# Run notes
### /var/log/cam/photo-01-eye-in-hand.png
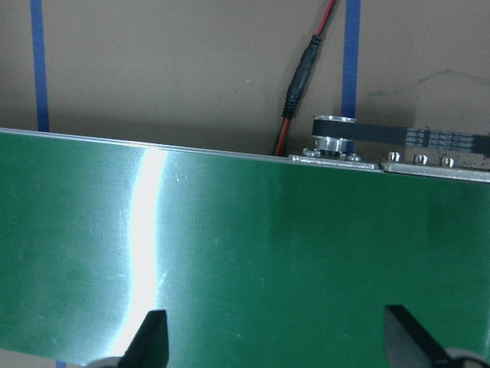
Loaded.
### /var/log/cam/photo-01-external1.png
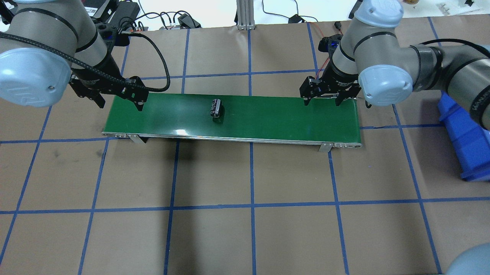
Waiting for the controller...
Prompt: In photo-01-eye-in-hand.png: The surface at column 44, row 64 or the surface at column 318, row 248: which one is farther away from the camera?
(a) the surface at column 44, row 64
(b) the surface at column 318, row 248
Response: a

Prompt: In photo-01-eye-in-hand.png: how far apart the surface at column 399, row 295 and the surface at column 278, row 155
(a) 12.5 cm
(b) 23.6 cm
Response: a

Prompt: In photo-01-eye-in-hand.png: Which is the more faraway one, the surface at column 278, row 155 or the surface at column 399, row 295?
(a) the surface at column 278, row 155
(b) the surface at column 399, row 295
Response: a

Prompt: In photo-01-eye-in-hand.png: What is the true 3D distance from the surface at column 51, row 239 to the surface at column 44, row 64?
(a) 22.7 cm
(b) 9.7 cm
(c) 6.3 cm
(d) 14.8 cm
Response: d

